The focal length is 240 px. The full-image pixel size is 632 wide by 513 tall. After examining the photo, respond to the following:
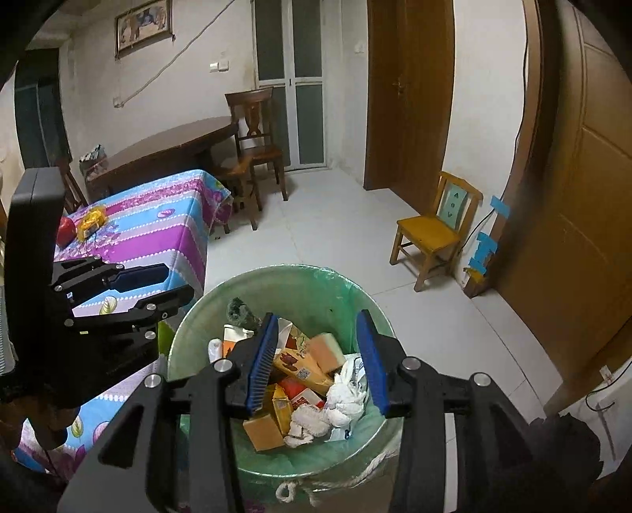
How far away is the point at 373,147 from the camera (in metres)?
1.785

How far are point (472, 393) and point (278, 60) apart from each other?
2494 mm

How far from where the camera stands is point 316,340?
32.5 cm

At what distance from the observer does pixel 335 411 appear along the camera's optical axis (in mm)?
234

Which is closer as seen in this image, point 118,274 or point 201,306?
point 118,274

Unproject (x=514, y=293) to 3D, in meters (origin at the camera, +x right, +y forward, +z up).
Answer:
(1.047, 0.971, -0.168)

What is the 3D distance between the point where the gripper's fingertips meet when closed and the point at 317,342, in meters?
0.208

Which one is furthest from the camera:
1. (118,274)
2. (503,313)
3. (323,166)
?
(323,166)

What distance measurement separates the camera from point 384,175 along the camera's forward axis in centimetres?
197.1

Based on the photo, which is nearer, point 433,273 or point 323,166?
point 433,273

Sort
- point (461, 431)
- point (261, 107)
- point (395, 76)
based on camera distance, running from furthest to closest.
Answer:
point (261, 107)
point (395, 76)
point (461, 431)

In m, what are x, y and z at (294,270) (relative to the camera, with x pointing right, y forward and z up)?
(-0.031, 0.298, -0.010)

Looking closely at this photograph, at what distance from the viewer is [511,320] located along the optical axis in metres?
0.949

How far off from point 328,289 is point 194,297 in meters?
0.215

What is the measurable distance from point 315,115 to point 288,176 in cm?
69.2

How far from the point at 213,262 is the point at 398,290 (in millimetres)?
1071

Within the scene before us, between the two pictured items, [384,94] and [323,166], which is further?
[323,166]

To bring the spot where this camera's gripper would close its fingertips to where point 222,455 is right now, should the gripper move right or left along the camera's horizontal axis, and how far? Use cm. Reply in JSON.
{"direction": "left", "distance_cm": 2.5}

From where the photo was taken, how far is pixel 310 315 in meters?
0.331

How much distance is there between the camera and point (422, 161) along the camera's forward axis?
1.500 meters

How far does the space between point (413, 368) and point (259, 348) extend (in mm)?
60

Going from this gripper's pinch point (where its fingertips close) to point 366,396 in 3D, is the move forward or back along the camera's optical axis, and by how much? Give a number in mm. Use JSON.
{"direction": "forward", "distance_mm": 112}

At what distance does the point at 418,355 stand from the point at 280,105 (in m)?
2.289

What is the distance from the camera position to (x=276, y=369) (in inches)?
11.06

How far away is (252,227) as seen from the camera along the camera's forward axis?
1618mm

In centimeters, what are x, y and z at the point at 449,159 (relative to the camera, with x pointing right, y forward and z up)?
(66.8, 102.8, 52.2)

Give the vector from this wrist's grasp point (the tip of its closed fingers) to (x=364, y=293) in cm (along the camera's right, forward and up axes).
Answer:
(4.8, 12.7, 0.2)
